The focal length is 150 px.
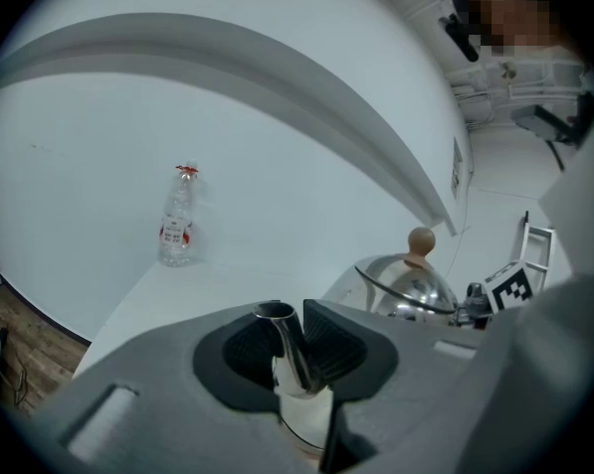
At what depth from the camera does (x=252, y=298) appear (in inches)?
16.16

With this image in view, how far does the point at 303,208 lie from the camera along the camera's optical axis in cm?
56.9

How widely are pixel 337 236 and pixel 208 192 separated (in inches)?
21.68

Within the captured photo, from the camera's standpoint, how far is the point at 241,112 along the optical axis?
37.8 centimetres

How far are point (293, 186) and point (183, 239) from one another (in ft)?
1.302

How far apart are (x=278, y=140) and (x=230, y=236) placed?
1.207ft

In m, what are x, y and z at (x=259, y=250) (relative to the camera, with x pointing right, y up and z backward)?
(-0.140, -0.052, -0.544)

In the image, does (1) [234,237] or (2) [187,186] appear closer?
(2) [187,186]

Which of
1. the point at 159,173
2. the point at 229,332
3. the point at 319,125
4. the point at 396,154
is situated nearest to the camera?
the point at 229,332

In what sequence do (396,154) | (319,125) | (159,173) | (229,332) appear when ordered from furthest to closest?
1. (396,154)
2. (319,125)
3. (159,173)
4. (229,332)

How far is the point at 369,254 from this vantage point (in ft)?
2.700

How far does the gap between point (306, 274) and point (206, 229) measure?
0.454 m

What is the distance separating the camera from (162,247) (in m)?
0.341

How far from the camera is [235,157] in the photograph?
16.50 inches

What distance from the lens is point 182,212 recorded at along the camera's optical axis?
0.396 metres

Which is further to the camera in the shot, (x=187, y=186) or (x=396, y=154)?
(x=396, y=154)

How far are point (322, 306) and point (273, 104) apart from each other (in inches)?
23.50

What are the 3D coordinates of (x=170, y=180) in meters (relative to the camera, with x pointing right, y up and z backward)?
(-0.382, 0.169, -0.354)

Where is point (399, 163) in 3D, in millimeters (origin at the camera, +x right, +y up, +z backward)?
(544, 383, -655)

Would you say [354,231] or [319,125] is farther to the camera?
[354,231]

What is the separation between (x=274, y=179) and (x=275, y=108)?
0.254 m

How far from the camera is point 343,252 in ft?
2.383

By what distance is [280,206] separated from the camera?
0.528 metres
